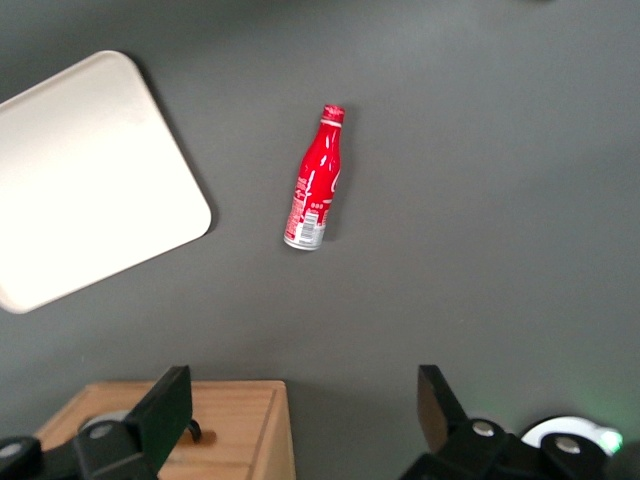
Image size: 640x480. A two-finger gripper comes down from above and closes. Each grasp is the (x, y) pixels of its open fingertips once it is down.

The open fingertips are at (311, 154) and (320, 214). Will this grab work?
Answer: No

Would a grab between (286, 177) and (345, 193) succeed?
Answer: Yes

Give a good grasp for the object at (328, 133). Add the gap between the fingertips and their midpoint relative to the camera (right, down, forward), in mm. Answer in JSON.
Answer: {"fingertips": [[292, 171], [344, 184]], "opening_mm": 71, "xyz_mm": [-9, -83, 512]}

